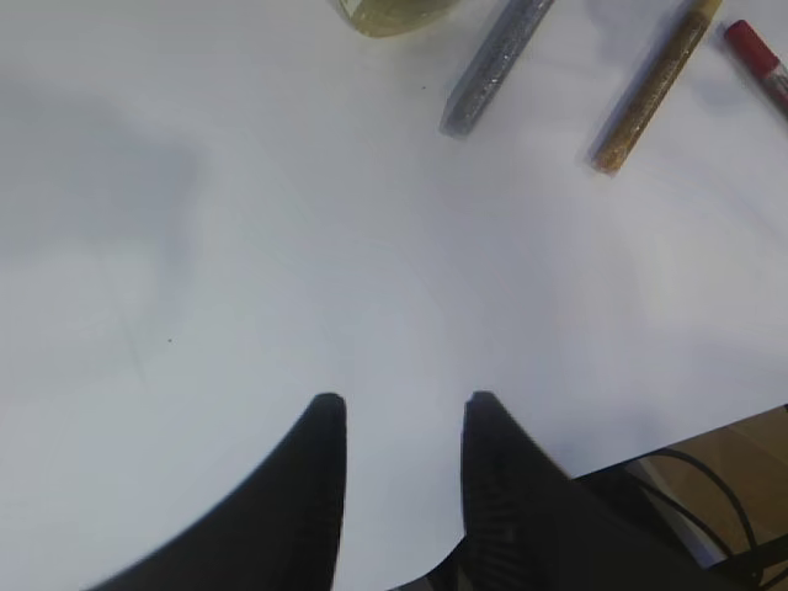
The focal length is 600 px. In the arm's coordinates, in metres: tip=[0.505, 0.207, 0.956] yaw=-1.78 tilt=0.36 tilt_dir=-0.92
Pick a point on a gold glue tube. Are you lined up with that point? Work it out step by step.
Gold glue tube: at (671, 60)
Where the gripper would land: (312, 302)
Gap right in the picture ~ 0.195 m
Gap up in the picture ~ 0.127 m
Picture right, in the arm's axes = (cos(yaw), sin(yaw)) = (cos(-1.78), sin(-1.78)) = (-0.208, -0.978)
Picture up, in the arm's axes = (-sin(yaw), cos(yaw)) = (0.978, -0.208)
Move = gap right * picture right + gap up * picture up = 0.195 * (-0.208, -0.978) + 0.127 * (0.978, -0.208) = (0.084, -0.217) m
New position = tip + move = (0.505, 0.207) + (0.084, -0.217) = (0.589, -0.010) m
Distance to move = sqrt(0.084**2 + (-0.217)**2) = 0.233 m
Lined up (within 0.02 m)? 0.233 >= 0.02, so no
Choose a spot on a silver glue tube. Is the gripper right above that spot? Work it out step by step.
Silver glue tube: at (505, 43)
Where the gripper would land: (312, 302)
Gap right in the picture ~ 0.098 m
Gap up in the picture ~ 0.129 m
Picture right, in the arm's axes = (cos(yaw), sin(yaw)) = (cos(-1.78), sin(-1.78)) = (-0.208, -0.978)
Picture up, in the arm's axes = (-sin(yaw), cos(yaw)) = (0.978, -0.208)
Move = gap right * picture right + gap up * picture up = 0.098 * (-0.208, -0.978) + 0.129 * (0.978, -0.208) = (0.106, -0.123) m
New position = tip + move = (0.505, 0.207) + (0.106, -0.123) = (0.611, 0.084) m
Distance to move = sqrt(0.106**2 + (-0.123)**2) = 0.162 m
Lined up (within 0.02 m)? 0.162 >= 0.02, so no
